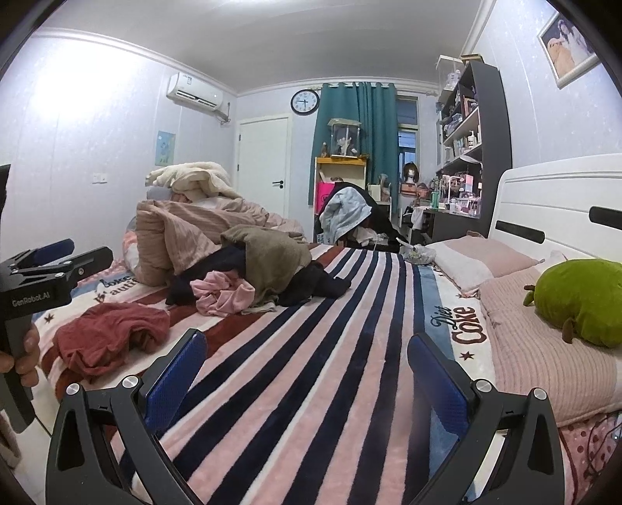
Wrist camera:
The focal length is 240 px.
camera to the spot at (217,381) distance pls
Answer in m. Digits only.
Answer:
0.35
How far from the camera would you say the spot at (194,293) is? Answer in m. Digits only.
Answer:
0.57
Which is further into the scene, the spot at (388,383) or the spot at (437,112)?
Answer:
spot at (437,112)
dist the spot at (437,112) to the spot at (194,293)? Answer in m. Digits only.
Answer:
3.32
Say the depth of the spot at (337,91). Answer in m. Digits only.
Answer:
2.62
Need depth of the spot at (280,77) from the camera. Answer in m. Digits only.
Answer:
2.68
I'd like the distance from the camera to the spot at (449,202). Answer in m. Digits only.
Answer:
1.43
